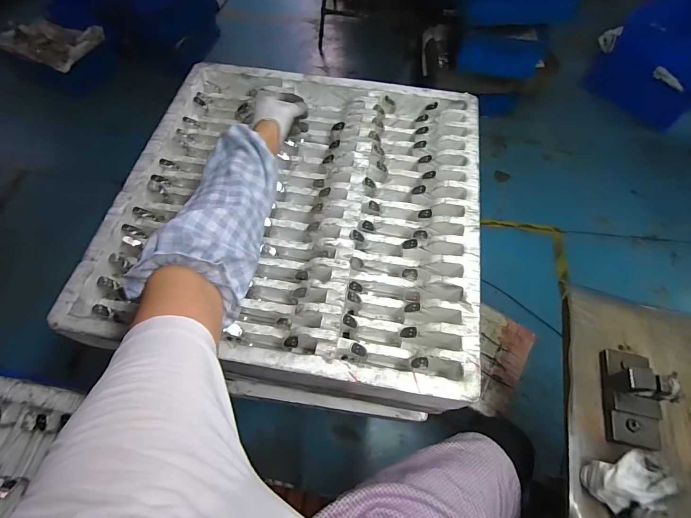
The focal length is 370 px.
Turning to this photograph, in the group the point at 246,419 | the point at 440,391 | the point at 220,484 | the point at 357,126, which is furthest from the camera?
the point at 246,419

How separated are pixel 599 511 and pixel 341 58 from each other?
257.9cm

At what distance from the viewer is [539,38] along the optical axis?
167.3 cm

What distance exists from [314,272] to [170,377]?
293mm

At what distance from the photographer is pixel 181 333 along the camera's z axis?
10.85 inches

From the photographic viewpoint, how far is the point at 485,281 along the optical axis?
1.717 meters

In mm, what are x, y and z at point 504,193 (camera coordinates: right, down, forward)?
(866, -360, 2018)

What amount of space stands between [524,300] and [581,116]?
0.963 metres

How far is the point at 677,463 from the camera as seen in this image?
0.519 metres

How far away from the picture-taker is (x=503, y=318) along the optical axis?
1038mm

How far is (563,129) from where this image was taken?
1831 millimetres

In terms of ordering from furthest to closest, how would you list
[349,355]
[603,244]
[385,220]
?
[603,244], [385,220], [349,355]

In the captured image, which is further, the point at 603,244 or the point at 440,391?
the point at 603,244

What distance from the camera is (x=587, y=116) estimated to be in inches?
70.40

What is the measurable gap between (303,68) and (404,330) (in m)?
2.321

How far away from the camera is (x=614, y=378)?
0.549 meters

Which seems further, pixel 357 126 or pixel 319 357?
pixel 357 126

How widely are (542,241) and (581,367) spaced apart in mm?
1204

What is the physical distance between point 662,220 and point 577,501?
71.75 inches

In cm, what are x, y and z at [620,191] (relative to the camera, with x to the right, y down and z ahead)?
(134.0, -32.8, 180.2)

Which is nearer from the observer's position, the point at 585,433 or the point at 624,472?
the point at 624,472

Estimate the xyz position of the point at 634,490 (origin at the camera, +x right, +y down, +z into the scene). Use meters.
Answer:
(0.351, 0.281, 0.449)

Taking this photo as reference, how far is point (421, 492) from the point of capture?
544 mm
